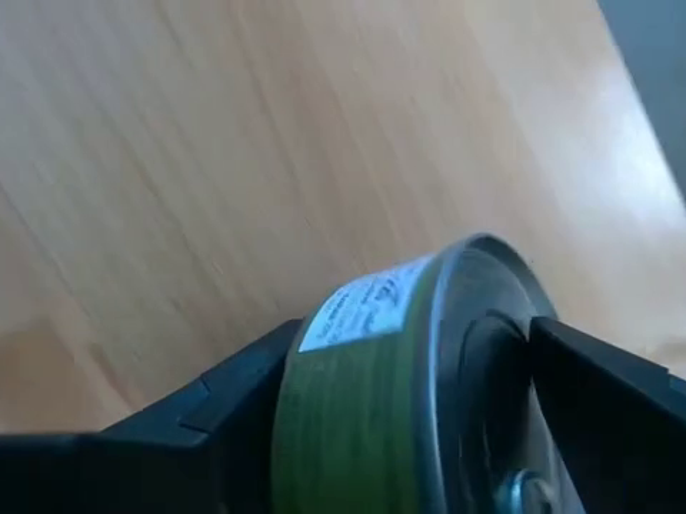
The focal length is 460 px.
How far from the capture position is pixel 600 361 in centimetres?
7.7

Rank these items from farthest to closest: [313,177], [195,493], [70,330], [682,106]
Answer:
[682,106]
[313,177]
[70,330]
[195,493]

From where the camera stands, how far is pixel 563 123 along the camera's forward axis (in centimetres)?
34.2

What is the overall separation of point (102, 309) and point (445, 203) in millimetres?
207

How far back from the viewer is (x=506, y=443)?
0.087 meters

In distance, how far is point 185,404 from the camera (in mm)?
69

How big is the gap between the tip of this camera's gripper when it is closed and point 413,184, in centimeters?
20.3

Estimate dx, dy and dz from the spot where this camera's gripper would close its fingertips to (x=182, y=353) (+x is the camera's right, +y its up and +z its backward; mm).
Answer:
(-102, -31, -139)

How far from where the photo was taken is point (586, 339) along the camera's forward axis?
8.8cm

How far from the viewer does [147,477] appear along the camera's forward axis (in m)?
0.047

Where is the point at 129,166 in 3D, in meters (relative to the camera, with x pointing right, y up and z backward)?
(-0.108, 0.046, -0.244)

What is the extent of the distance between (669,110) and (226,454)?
2.173 meters

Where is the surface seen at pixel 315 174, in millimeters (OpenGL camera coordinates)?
(-16, 49, -276)

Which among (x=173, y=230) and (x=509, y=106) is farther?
(x=509, y=106)

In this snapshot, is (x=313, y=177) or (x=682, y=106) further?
(x=682, y=106)

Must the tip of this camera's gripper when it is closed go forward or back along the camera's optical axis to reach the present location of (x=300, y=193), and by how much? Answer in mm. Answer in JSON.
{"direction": "forward", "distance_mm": 165}

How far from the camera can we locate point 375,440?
68mm

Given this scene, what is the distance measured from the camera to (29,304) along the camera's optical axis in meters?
0.227

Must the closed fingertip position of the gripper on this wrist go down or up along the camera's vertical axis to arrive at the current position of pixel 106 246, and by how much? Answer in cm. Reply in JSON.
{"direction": "up", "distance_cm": 2.4}

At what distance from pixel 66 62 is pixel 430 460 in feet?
0.854

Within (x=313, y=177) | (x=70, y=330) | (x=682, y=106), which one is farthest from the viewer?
(x=682, y=106)

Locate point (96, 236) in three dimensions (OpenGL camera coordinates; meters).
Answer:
(-0.121, 0.010, -0.238)

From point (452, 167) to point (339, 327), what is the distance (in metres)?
0.246

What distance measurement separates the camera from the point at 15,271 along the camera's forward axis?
0.741 feet

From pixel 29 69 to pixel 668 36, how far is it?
2.225 m

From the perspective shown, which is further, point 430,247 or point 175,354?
point 430,247
